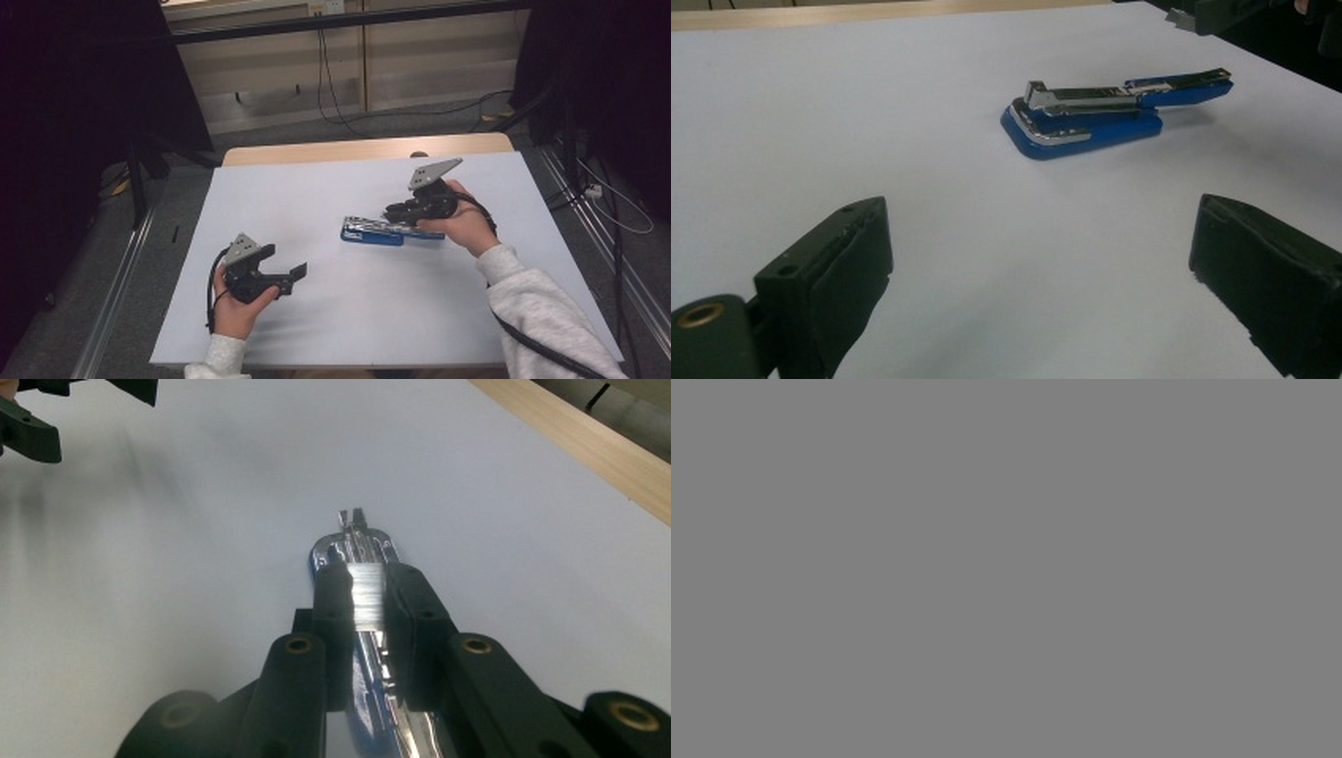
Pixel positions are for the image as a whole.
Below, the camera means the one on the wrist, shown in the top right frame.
[INFO] Distance (the blue-and-chrome stapler at [1102, 111], the surface at [1181, 70]): 219 mm
[INFO] nearer the camera, the surface at [1254, 233] or the blue-and-chrome stapler at [1102, 111]: The surface at [1254, 233]
[INFO] direct distance the surface at [1295, 199]–the surface at [1165, 181]: 108 mm
[INFO] depth at the surface at [999, 223]: 197 mm
[INFO] viewer distance to the surface at [687, 152]: 192 mm
[INFO] 3D dist the surface at [999, 223] to the surface at [1217, 15]: 182 mm
[INFO] range to the surface at [1181, 70]: 408 mm
[INFO] depth at the surface at [1295, 199]: 263 mm
